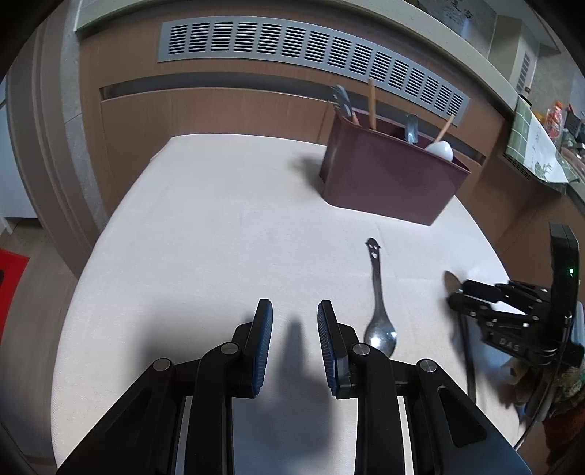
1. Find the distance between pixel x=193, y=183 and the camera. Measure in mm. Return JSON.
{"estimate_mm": 244}
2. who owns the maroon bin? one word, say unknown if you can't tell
Unknown
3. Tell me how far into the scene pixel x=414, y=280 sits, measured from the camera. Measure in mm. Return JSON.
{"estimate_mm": 209}
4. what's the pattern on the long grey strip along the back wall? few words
rows of narrow slots
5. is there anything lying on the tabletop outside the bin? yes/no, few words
yes, there is
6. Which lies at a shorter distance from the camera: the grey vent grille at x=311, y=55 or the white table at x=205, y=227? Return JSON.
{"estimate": "white table"}
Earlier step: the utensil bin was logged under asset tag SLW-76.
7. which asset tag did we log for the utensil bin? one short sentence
The utensil bin was logged under asset tag SLW-76.
